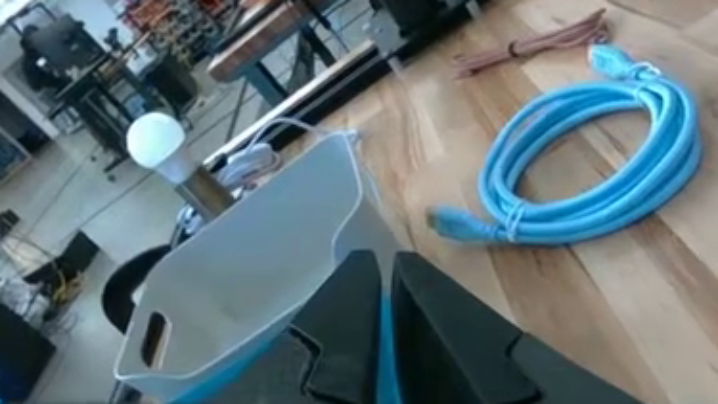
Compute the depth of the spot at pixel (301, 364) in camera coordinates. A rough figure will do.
66 millimeters.

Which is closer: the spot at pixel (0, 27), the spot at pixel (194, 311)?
The spot at pixel (194, 311).

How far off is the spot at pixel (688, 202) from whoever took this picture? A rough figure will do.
314 millimeters.

